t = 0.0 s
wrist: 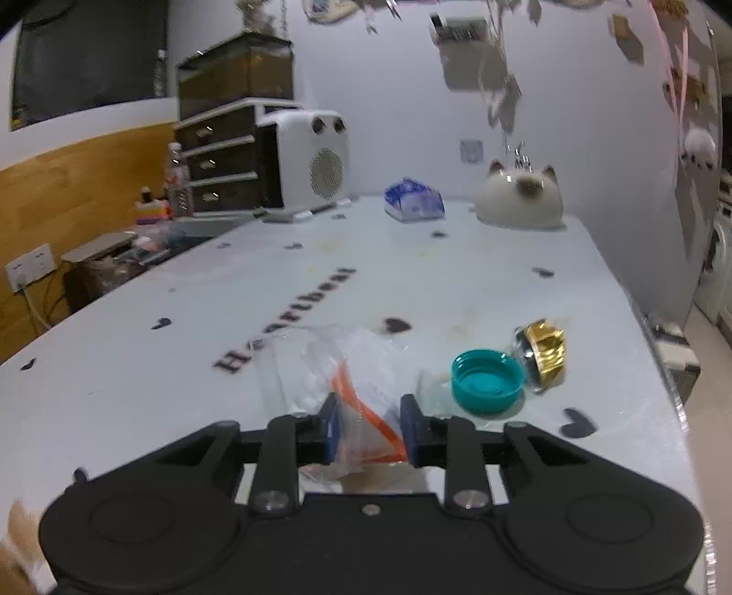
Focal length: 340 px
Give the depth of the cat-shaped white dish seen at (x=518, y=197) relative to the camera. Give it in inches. That's 21 inches.
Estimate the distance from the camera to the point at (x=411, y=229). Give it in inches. Around 22 inches.
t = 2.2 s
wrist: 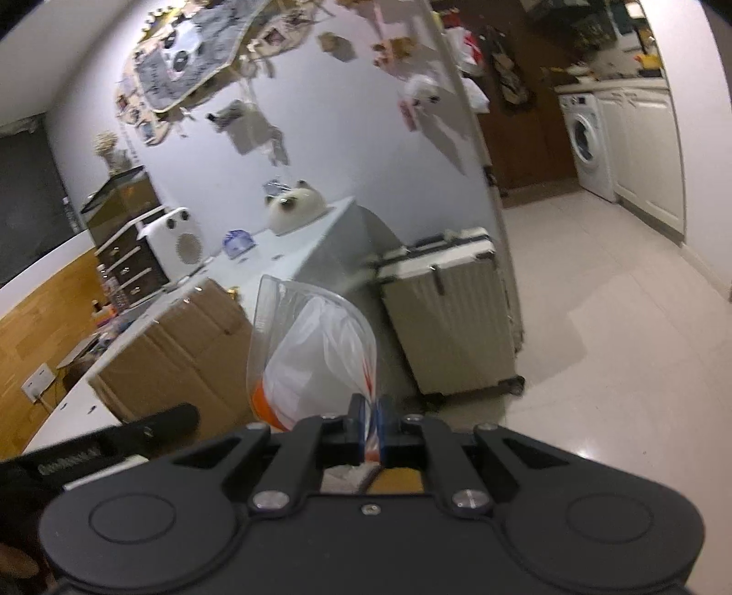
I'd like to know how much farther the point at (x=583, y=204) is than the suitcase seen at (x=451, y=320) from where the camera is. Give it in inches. 44 inches farther.
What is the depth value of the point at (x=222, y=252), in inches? 45 inches, roughly.
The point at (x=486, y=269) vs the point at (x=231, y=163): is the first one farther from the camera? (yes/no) no
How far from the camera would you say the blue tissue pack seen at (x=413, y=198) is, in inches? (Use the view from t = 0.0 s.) Approximately 24 inches.
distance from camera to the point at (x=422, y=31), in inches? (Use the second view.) Its depth is about 28 inches.
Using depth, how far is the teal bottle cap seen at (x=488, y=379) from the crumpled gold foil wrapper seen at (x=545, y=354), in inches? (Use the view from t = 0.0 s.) Just about 2 inches.
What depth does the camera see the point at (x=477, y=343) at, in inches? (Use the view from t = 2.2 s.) About 39 inches from the camera.
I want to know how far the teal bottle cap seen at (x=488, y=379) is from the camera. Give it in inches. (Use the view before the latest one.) The depth is 9 inches.
